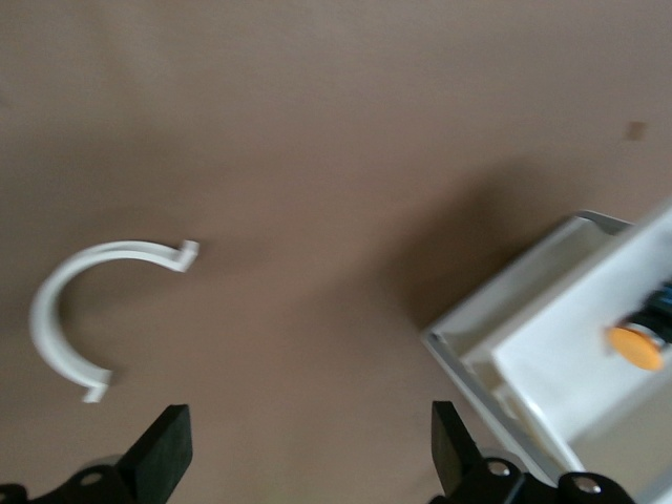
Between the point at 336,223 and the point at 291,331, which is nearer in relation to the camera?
the point at 336,223

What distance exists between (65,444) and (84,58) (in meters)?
0.401

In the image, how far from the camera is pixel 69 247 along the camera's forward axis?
372 mm

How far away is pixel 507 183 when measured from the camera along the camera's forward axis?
497mm

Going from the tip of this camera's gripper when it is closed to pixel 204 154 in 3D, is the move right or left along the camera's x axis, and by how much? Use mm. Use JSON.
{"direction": "left", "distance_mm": 115}

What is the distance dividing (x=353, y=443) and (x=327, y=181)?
1.276 ft

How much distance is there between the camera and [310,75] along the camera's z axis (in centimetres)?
37.9

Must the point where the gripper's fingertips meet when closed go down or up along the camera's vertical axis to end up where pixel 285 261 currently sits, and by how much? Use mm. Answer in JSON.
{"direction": "up", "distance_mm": 56}

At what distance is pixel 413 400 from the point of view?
59.4 cm

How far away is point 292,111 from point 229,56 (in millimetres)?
72

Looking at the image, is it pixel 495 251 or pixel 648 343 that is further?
pixel 495 251

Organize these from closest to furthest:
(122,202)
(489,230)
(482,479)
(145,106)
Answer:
(482,479)
(145,106)
(122,202)
(489,230)

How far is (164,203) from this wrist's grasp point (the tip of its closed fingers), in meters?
0.291

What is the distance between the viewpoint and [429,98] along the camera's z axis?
424 mm

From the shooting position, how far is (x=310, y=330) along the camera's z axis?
0.491 metres

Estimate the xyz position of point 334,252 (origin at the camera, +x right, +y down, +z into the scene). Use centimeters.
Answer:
(-0.6, -0.5, 46.0)

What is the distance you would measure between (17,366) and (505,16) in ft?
1.989

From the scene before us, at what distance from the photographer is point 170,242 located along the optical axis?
0.399 m

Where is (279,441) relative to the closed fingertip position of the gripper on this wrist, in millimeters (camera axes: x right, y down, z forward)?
(-70, 187, 381)

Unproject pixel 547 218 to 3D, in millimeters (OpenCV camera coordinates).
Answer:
(277, -50, 538)

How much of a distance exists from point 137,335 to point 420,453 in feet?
1.535

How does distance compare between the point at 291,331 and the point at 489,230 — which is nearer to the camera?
the point at 291,331

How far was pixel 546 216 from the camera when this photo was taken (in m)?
0.537

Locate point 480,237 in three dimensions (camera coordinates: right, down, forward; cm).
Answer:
(17.9, -2.4, 51.6)

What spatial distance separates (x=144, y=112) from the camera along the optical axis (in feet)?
1.147

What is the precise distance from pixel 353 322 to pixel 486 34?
352 mm

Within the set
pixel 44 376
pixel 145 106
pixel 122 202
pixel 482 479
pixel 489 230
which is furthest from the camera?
pixel 489 230
